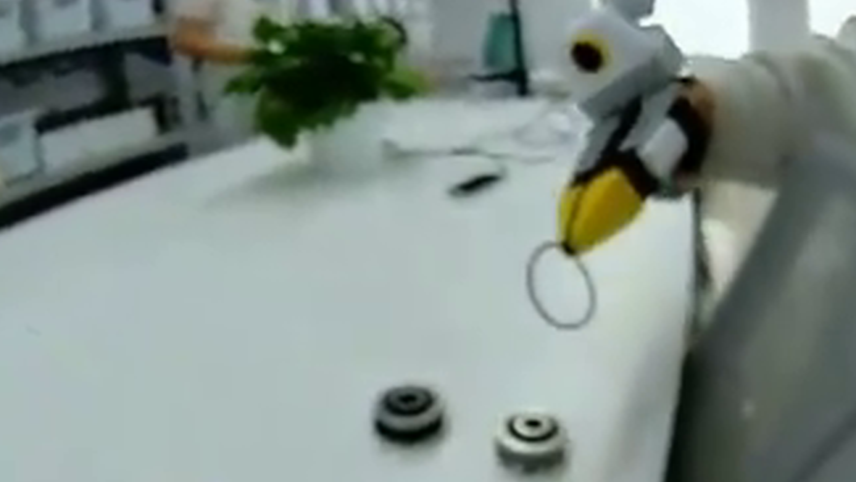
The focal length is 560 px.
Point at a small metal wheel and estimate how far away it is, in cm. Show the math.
Position in the image: (406, 412)
Opposite edges: (375, 414), (443, 414)
Span in the image = 443 − 375 = 68 px
True span ≈ 4.0 cm
Depth = focal length × true span ÷ span in the image = 560 × 4.0 ÷ 68 = 32.9 cm
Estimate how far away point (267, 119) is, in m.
0.942
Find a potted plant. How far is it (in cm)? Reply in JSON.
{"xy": [312, 77], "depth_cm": 89.1}
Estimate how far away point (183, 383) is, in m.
0.410
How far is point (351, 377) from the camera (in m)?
0.394
